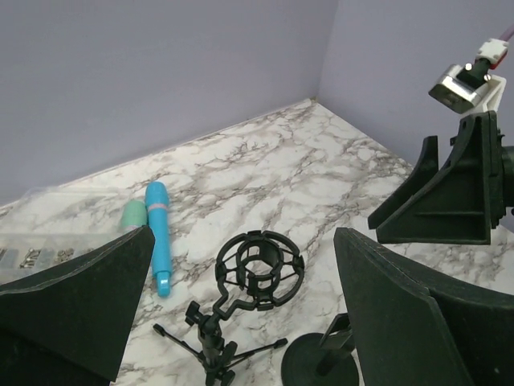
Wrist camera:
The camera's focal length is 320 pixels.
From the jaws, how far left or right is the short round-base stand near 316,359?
8.8 cm to the right.
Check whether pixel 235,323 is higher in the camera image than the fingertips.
No.
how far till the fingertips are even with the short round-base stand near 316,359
2.6 cm.
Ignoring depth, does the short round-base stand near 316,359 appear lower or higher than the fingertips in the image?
Lower.
